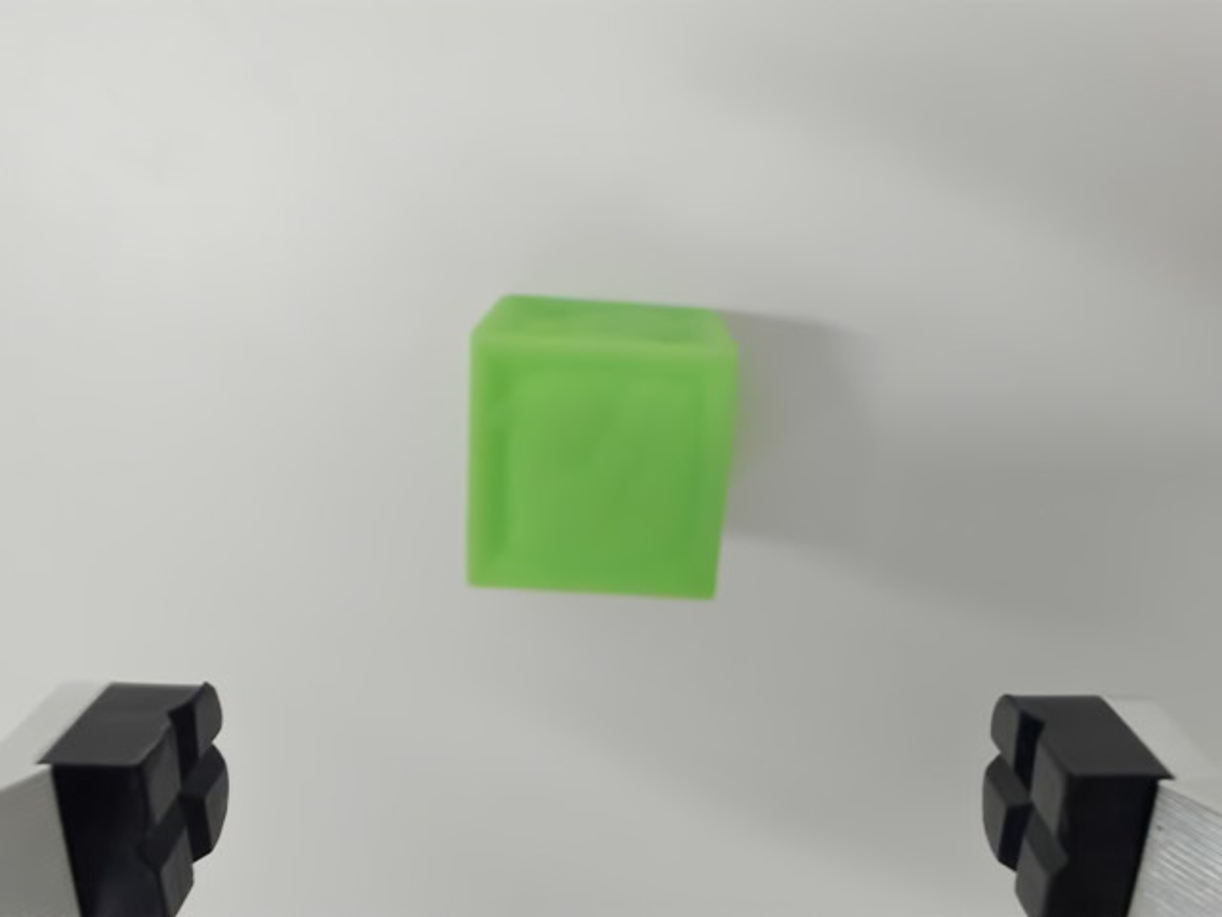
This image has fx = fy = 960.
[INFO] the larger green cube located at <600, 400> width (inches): 2.0
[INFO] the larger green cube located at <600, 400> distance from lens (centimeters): 19.0
